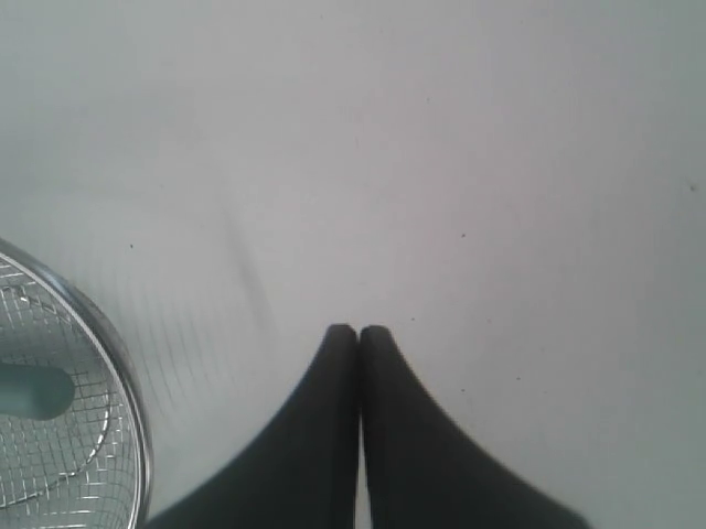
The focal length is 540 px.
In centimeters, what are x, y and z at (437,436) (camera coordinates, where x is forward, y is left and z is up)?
(7.6, -1.2, -2.7)

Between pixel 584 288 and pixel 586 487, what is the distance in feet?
0.328

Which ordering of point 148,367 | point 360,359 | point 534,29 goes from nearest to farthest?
1. point 360,359
2. point 534,29
3. point 148,367

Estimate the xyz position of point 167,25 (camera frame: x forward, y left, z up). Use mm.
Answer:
(257, 87, 101)

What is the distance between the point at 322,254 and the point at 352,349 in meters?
0.163

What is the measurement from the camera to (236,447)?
280 mm

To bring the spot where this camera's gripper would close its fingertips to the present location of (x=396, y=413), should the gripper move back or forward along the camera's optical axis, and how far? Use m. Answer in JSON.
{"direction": "back", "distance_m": 0.038}

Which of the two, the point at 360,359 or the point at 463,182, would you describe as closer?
the point at 360,359

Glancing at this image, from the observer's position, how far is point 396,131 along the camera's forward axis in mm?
255

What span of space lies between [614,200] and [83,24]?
0.262 meters

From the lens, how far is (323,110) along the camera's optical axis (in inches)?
10.10

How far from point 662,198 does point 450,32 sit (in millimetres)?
123

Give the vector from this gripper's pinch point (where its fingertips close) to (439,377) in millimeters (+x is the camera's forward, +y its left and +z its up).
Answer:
(148, -42, -34)

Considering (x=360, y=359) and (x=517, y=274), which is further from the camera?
(x=517, y=274)

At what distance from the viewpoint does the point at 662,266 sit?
0.254 meters

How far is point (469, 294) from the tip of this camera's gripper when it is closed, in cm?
15.2

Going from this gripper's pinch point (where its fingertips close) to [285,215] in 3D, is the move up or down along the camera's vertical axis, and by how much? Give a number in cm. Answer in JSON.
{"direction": "up", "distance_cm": 4.6}

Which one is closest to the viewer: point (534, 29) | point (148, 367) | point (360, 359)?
point (360, 359)

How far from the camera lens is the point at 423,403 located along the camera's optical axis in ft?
0.279

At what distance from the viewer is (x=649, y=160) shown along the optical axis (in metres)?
0.249

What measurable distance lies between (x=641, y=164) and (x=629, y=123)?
19 mm

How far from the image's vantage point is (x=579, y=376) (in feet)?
0.863

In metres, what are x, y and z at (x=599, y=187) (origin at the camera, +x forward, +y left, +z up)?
(0.252, -0.114, 0.024)

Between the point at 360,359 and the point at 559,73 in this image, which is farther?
the point at 559,73

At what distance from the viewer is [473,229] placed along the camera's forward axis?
25.8 cm

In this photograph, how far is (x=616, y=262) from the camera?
10.05 inches

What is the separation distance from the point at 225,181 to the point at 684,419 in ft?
0.813
